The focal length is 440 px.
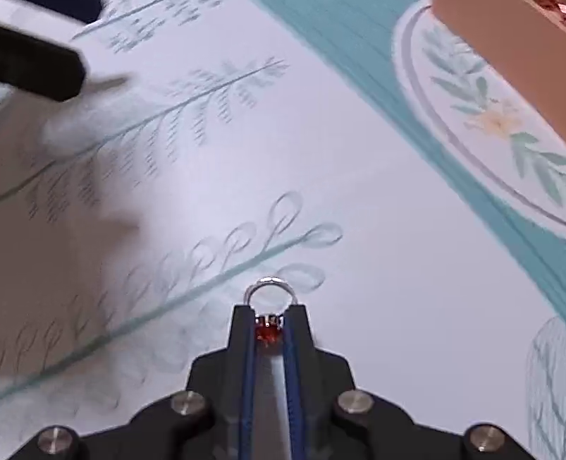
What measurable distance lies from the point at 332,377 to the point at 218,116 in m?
0.124

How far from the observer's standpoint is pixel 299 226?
0.494 feet

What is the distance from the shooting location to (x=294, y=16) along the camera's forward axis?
0.712ft

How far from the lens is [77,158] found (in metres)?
0.169

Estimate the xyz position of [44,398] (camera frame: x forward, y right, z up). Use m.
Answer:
(0.118, -0.077, -0.057)

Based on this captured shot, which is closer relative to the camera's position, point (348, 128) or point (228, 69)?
point (348, 128)

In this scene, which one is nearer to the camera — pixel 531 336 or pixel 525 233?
pixel 531 336

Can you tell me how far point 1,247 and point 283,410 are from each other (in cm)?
12.4

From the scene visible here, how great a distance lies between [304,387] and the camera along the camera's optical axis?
8.7cm

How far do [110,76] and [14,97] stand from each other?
0.191 feet

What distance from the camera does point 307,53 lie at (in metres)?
0.199

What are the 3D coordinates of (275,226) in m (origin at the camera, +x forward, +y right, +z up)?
(0.151, -0.003, 0.001)

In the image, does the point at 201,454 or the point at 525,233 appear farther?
the point at 525,233

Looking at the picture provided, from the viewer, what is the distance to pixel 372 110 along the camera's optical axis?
0.179m

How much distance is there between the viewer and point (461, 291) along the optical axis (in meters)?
0.137

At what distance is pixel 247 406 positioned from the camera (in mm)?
84
